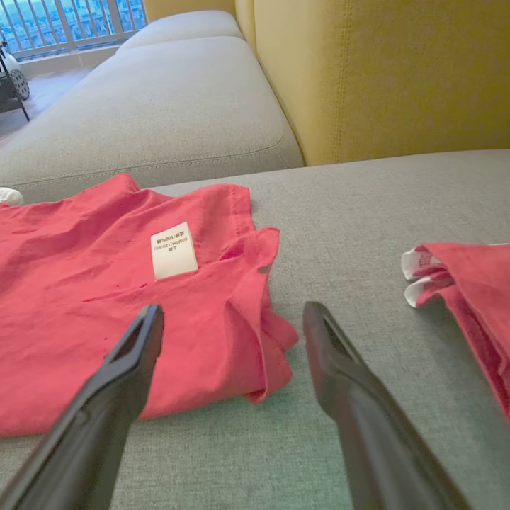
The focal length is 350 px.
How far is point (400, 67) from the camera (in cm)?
42.8
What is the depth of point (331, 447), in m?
0.152
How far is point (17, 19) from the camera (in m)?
3.073
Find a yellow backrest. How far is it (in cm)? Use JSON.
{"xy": [407, 76], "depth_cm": 43.4}
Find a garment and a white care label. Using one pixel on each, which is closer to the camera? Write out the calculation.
Garment: pixel (10, 299), depth: about 23.7 cm
White care label: pixel (174, 261), depth: about 20.7 cm
Comparison: 20.7 < 23.7
Closer to the camera: white care label
